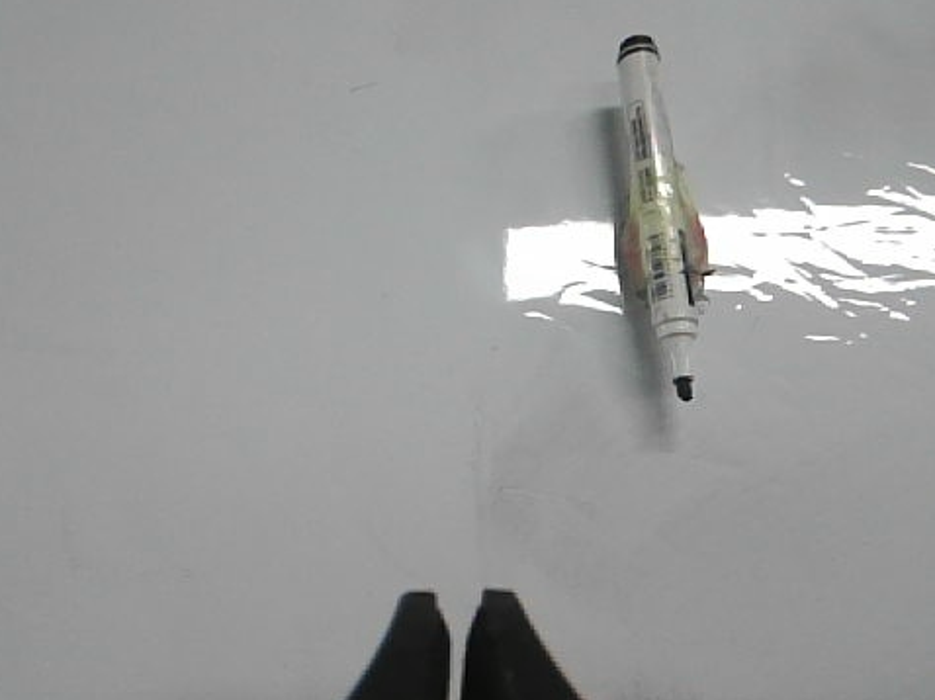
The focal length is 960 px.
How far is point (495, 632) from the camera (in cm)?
10.1
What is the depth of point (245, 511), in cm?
30.8
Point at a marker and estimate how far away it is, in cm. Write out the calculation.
Location: (662, 235)
Endpoints: (625, 218), (696, 217)
Apparent size = √((696 − 625)² + (218 − 217)²) = 71 px
Actual size ≈ 2.4 cm
Depth = focal length × actual size ÷ apparent size = 960 × 2.4 ÷ 71 = 32.5 cm
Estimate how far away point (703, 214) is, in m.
0.35
